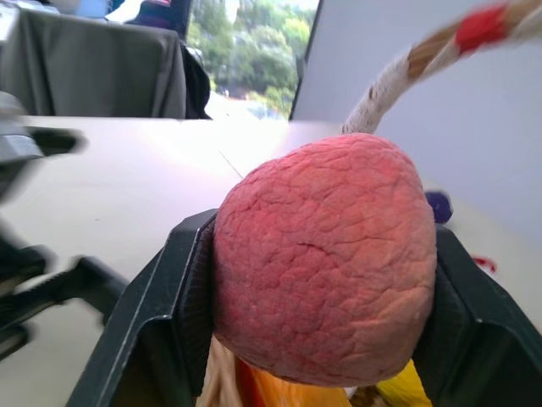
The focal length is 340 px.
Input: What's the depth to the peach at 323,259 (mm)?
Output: 64 mm
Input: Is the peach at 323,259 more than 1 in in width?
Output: yep
